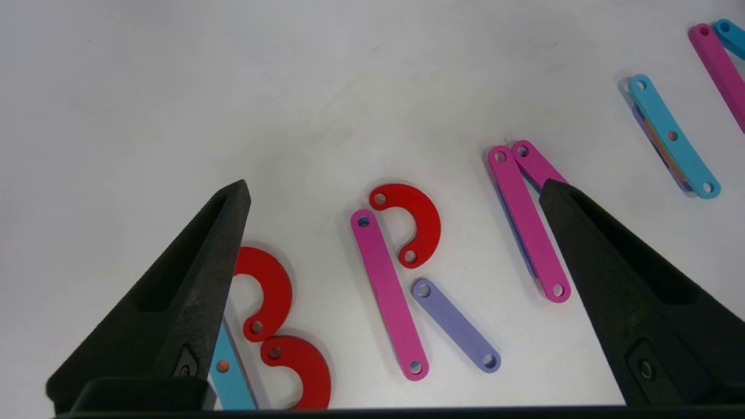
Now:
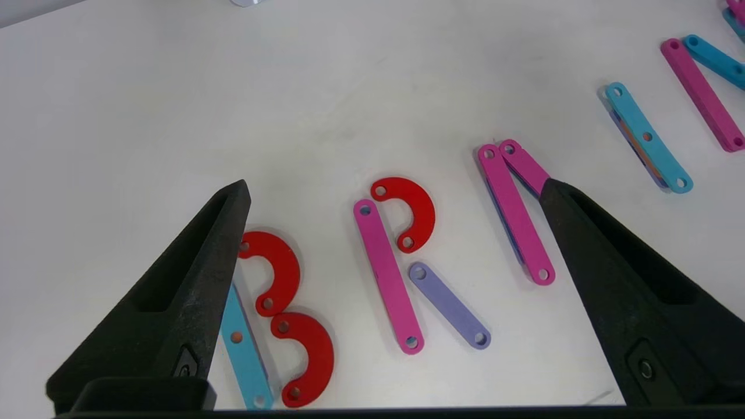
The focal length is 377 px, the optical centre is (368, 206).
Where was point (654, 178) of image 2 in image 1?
[678, 183]
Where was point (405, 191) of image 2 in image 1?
[407, 199]
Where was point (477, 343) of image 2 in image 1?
[486, 366]
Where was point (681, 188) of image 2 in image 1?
[707, 193]
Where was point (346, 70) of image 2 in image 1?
[340, 61]
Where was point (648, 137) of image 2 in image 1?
[673, 136]
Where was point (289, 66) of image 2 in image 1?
[277, 57]
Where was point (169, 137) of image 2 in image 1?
[143, 138]
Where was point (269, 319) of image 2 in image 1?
[258, 344]
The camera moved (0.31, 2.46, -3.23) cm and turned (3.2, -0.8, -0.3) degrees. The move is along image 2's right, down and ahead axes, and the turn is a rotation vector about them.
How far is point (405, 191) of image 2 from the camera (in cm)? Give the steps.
Same point in image 1: (407, 199)
Lens distortion: small
Corrected for the turn = (407, 199) rotated by (-3.2, 0.8, 0.3) degrees = (412, 220)
Disparity in y = 220 − 191 = 29 px
Pixels from centre = 220 − 206 = 14 px
Depth = (focal length × move down − pixels from centre × move ahead) / disparity = (377 × 2.46 − 14 × (-3.23)) / 29 = (927.42 − (-45.22)) / 29 = 972.64 / 29 = 33.5 cm
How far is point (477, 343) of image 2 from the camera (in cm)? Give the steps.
Same point in image 1: (486, 366)
Lens distortion: small
Corrected for the turn = (486, 366) rotated by (-3.2, 0.8, 0.3) degrees = (494, 393)
Disparity in y = 393 − 343 = 50 px
Pixels from centre = 393 − 206 = 187 px
Depth = (focal length × move down − pixels from centre × move ahead) / disparity = (377 × 2.46 − 187 × (-3.23)) / 50 = (927.42 − (-604.01)) / 50 = 1531.43 / 50 = 30.6 cm
